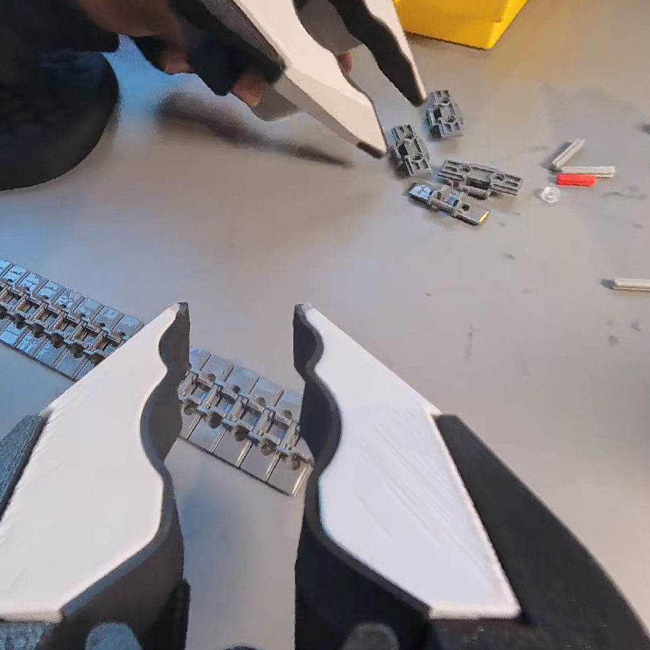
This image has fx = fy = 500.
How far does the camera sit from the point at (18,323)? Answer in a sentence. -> It's roughly 222 mm from the lens.
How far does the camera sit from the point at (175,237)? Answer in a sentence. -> It's roughly 255 mm from the lens.
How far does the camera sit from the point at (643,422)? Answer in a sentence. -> It's roughly 205 mm from the lens.
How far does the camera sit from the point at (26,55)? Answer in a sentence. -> It's roughly 281 mm from the lens.
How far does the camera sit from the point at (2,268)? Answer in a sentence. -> It's roughly 240 mm from the lens.
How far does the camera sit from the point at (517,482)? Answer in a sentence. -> It's roughly 85 mm from the lens.
